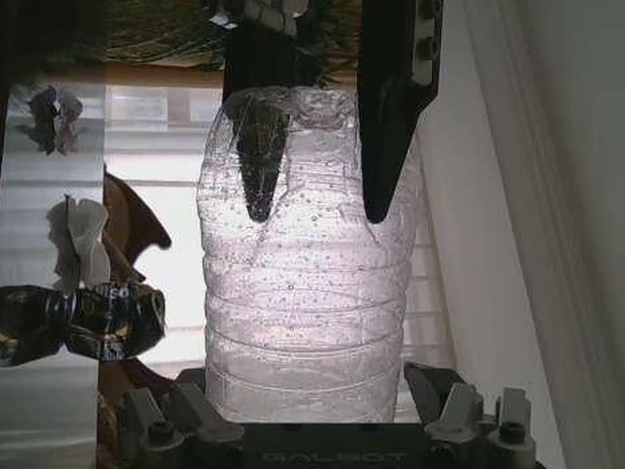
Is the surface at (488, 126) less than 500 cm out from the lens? Yes.
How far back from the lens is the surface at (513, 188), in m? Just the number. 2.15
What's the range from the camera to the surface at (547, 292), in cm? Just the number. 201
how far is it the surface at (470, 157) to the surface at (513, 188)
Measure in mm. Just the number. 372
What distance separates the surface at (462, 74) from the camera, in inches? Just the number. 99
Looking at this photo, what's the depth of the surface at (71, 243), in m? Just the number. 0.55
